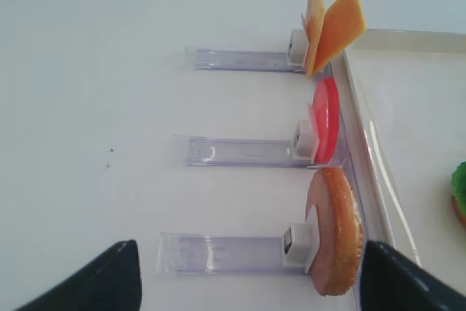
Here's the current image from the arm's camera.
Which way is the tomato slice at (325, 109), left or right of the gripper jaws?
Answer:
right
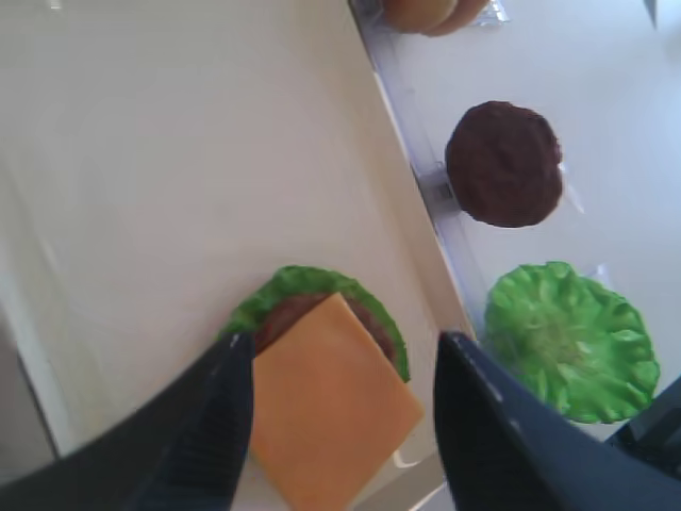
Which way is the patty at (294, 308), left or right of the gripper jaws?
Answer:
left
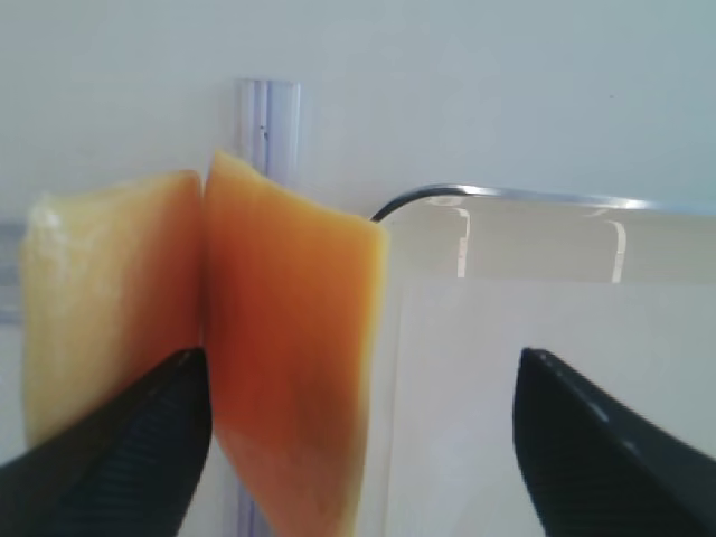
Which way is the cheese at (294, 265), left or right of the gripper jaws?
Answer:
left
